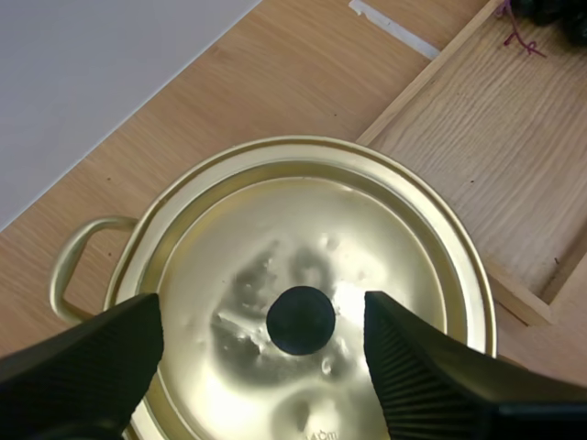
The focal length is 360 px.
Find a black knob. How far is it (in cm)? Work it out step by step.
Location: (302, 319)
Edges: (276, 346), (326, 296)
Span in the image = √((326 − 276)² + (346 − 296)²) = 71 px
Physical span ≈ 2.9 cm
Distance = focal length × physical span ÷ span in the image = 360 × 2.9 ÷ 71 = 14.7 cm
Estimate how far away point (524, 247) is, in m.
0.23
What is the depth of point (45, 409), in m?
0.06
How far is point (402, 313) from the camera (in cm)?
9.4
